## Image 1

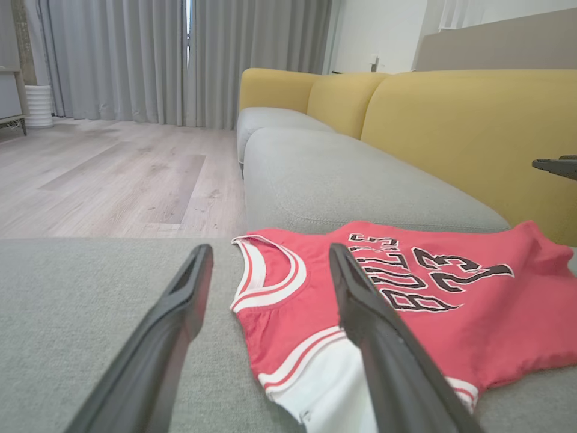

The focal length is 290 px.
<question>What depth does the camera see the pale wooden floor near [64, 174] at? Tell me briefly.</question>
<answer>About 1.51 m.</answer>
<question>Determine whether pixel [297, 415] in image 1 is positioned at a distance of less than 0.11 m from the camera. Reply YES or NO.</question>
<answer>NO</answer>
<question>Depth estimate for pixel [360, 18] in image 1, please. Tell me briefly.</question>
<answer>It's about 2.43 m away.</answer>
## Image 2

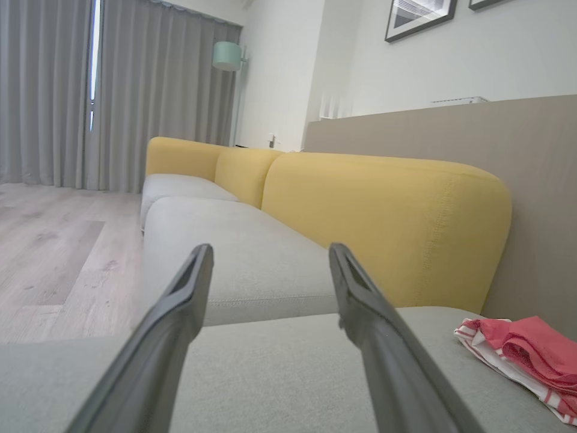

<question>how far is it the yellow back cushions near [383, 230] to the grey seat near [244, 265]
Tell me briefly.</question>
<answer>~0.41 m</answer>
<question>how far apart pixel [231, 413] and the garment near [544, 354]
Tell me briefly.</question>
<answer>It's about 0.38 m.</answer>
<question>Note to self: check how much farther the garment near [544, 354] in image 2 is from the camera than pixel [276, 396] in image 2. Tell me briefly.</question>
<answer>0.08 m farther.</answer>
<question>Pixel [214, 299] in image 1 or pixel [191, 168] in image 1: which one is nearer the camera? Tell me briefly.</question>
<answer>Pixel [214, 299] in image 1 is closer to the camera.</answer>
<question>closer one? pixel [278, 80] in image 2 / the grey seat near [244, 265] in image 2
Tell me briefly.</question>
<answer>I'd say the grey seat near [244, 265] in image 2.</answer>
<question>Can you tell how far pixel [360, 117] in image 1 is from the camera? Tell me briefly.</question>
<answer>Approximately 1.63 m.</answer>
